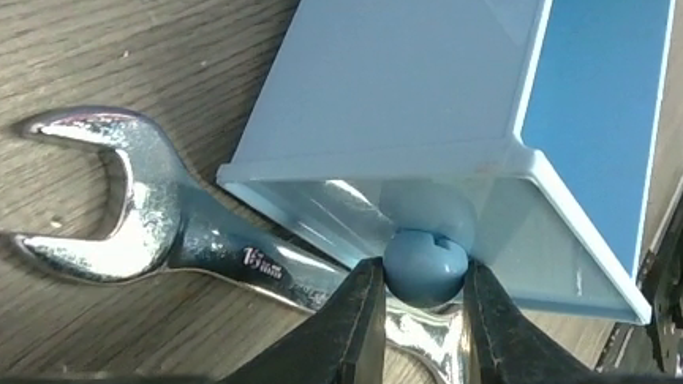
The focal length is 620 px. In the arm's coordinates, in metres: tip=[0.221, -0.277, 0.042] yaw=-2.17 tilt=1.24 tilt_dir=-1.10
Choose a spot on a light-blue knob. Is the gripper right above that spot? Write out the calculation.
Light-blue knob: at (424, 264)
Where the gripper would land: (418, 275)
Error right in the picture ≈ -0.018 m
Error up in the picture ≈ 0.003 m
Picture right, in the arm's axes = (cos(yaw), sin(yaw)) = (cos(-2.17), sin(-2.17)) = (-0.564, -0.826)
Picture up, in the arm's axes = (-sin(yaw), cos(yaw)) = (0.826, -0.564)
Move = error right · picture right + error up · picture up = -0.018 · (-0.564, -0.826) + 0.003 · (0.826, -0.564) = (0.013, 0.013) m
Goal = tip + move = (0.221, -0.277) + (0.013, 0.013) = (0.234, -0.264) m
Length of the move = √(0.013² + 0.013²) = 0.018 m
Lined up (within 0.02 m)? 0.018 < 0.02, so yes
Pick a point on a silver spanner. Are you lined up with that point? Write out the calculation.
Silver spanner: at (171, 226)
Where the gripper would land: (418, 275)
Error right in the picture ≈ -0.048 m
Error up in the picture ≈ 0.010 m
Picture right, in the arm's axes = (cos(yaw), sin(yaw)) = (cos(-2.17), sin(-2.17)) = (-0.564, -0.826)
Picture up, in the arm's axes = (-sin(yaw), cos(yaw)) = (0.826, -0.564)
Move = error right · picture right + error up · picture up = -0.048 · (-0.564, -0.826) + 0.010 · (0.826, -0.564) = (0.035, 0.034) m
Goal = tip + move = (0.221, -0.277) + (0.035, 0.034) = (0.256, -0.243) m
Length of the move = √(0.035² + 0.034²) = 0.049 m
Lined up (within 0.02 m)? 0.049 ≥ 0.02, so no
